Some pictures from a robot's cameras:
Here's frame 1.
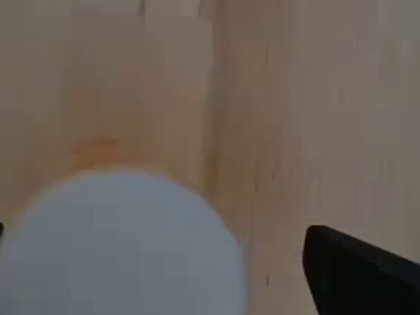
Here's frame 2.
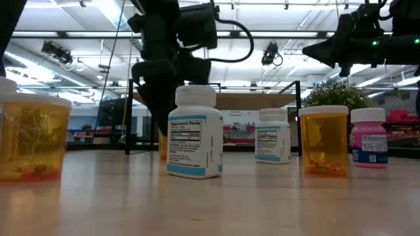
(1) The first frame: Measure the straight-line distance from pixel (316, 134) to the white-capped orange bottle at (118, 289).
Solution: about 95 mm
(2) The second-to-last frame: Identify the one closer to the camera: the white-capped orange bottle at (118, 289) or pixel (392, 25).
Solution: the white-capped orange bottle at (118, 289)
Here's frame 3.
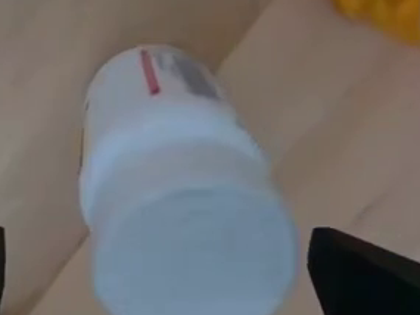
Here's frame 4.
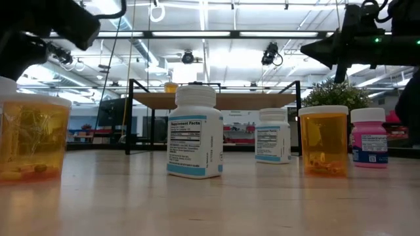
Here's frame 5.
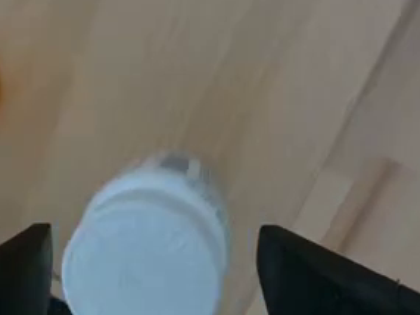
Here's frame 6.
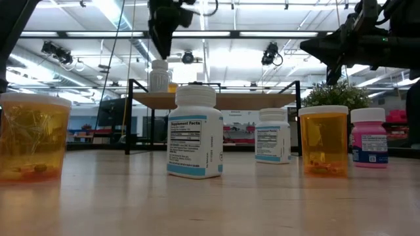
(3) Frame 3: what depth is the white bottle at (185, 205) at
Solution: about 98 mm
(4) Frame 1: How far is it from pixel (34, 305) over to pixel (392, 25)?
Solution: about 129 mm
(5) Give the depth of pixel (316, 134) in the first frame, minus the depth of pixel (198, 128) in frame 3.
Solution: 35 mm
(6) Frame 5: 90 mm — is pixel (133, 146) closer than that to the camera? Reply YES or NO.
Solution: NO
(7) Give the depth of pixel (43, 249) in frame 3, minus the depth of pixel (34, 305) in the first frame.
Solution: 135 mm
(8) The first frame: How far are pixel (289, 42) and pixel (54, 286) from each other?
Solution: about 102 mm
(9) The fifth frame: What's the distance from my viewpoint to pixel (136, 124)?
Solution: about 205 mm
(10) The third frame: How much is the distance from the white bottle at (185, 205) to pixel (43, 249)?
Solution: about 134 mm
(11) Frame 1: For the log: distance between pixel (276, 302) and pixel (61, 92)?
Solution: about 96 mm
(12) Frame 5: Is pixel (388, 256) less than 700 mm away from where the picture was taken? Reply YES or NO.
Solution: YES
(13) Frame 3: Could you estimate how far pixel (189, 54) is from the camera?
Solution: about 181 mm
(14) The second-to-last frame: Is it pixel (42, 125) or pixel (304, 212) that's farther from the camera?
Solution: pixel (304, 212)
